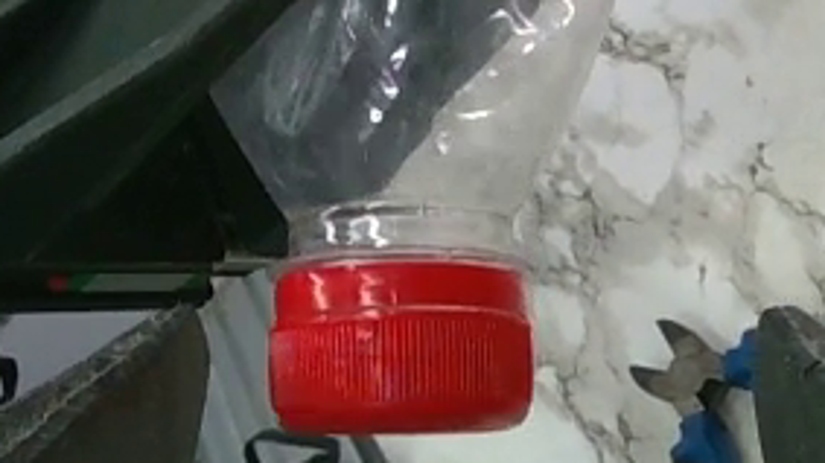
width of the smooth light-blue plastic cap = Not found
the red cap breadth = 0.8 inches
